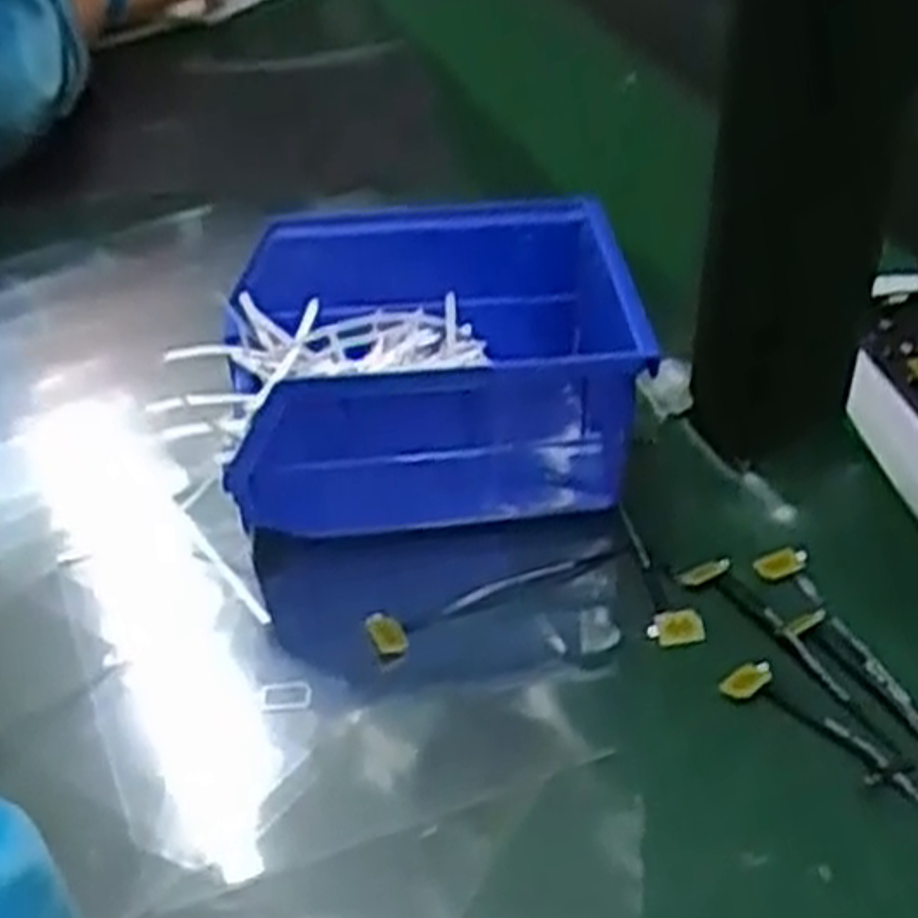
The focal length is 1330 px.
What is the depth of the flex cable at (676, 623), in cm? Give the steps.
Edge pixels: (365, 636), (696, 614)
Real size ≈ 10.7 cm
Size in pixels = √((696 - 365)² + (636 - 614)²) = 332 px
Distance from the camera = focal length × real size / size in pixels = 1330 × 10.7 / 332 = 42.9 cm
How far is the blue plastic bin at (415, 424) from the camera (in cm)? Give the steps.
Edge pixels: (230, 334), (656, 334)
Real size ≈ 14.7 cm
Size in pixels = 656 - 230 = 426 px
Distance from the camera = focal length × real size / size in pixels = 1330 × 14.7 / 426 = 45.9 cm
